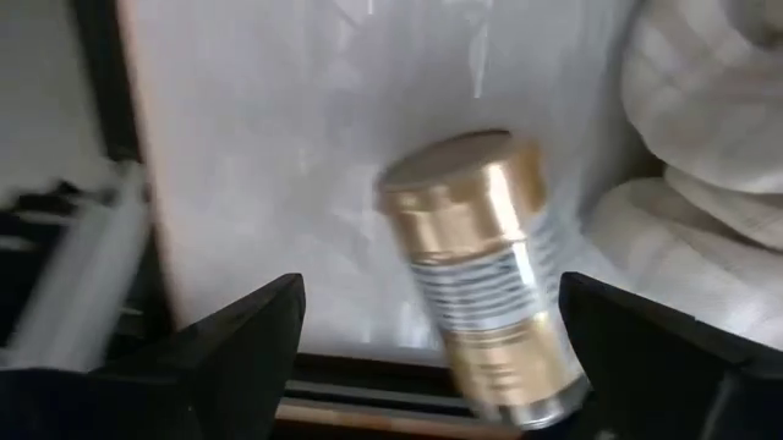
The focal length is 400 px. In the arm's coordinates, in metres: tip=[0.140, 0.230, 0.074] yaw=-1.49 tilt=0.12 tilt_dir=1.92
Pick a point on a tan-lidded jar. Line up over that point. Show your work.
Tan-lidded jar: pixel (482, 264)
Where the gripper would land: (439, 240)
Error right in the picture: about 0.015 m
Error up in the picture: about -0.008 m
Picture right, in the arm's axes = (cos(yaw), sin(yaw)) = (cos(-1.49), sin(-1.49)) = (0.081, -0.997)
Picture up, in the arm's axes = (-sin(yaw), cos(yaw)) = (0.997, 0.081)
Move = error right * picture right + error up * picture up = 0.015 * (0.081, -0.997) + (-0.008) * (0.997, 0.081) = (-0.007, -0.016) m
New position = tip + move = (0.140, 0.230) + (-0.007, -0.016) = (0.133, 0.214) m
Distance to move = sqrt((-0.007)^2 + (-0.016)^2) = 0.017 m
Lined up before moving (within 0.02 m)? 0.017 < 0.02, so yes
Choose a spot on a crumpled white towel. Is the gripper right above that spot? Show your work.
Crumpled white towel: pixel (697, 135)
Where the gripper would land: (439, 240)
Error right in the picture: about 0.076 m
Error up in the picture: about 0.038 m
Picture right, in the arm's axes = (cos(yaw), sin(yaw)) = (cos(-1.49), sin(-1.49)) = (0.081, -0.997)
Picture up, in the arm's axes = (-sin(yaw), cos(yaw)) = (0.997, 0.081)
Move = error right * picture right + error up * picture up = 0.076 * (0.081, -0.997) + 0.038 * (0.997, 0.081) = (0.044, -0.073) m
New position = tip + move = (0.140, 0.230) + (0.044, -0.073) = (0.184, 0.157) m
Distance to move = sqrt(0.044^2 + (-0.073)^2) = 0.085 m
Lined up (within 0.02 m)? 0.085 >= 0.02, so no
